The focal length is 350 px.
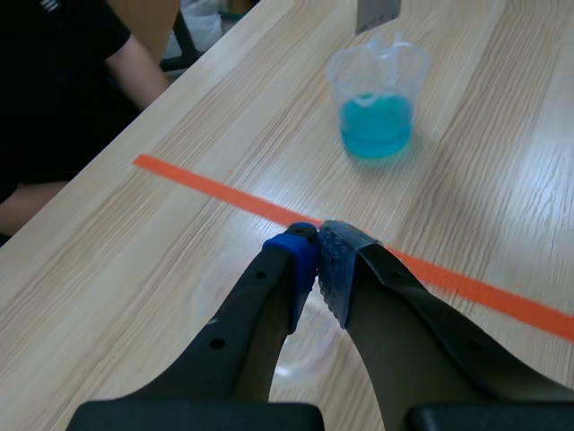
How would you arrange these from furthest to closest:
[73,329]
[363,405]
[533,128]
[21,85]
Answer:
1. [21,85]
2. [533,128]
3. [73,329]
4. [363,405]

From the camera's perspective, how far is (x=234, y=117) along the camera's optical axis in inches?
18.28

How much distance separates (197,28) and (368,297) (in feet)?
7.247

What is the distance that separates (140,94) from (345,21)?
0.412m

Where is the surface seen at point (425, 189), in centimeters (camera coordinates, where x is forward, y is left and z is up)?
(34.5, -13.3, 3.3)

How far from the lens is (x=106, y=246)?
0.381 m

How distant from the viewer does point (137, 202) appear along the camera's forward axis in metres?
0.409

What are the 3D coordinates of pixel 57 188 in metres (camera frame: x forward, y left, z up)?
(0.540, 0.359, 0.054)

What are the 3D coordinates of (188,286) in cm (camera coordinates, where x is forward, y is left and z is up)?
(33.4, 9.6, -6.1)

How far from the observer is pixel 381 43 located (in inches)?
19.47

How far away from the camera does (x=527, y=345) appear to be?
253 mm

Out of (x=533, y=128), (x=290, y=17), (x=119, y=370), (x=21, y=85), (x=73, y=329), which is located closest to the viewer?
(x=119, y=370)

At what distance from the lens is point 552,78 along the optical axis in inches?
15.60

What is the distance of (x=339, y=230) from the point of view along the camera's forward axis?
4.54 inches

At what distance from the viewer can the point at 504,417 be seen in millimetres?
44

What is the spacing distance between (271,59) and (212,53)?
4.39 inches

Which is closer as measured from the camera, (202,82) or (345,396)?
(345,396)

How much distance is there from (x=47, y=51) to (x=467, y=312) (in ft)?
2.072

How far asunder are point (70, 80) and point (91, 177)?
0.205 metres

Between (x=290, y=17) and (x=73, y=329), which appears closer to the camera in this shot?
(x=73, y=329)

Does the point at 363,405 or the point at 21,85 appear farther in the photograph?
the point at 21,85

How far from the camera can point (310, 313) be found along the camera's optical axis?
0.969ft

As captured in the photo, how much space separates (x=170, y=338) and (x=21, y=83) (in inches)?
16.75
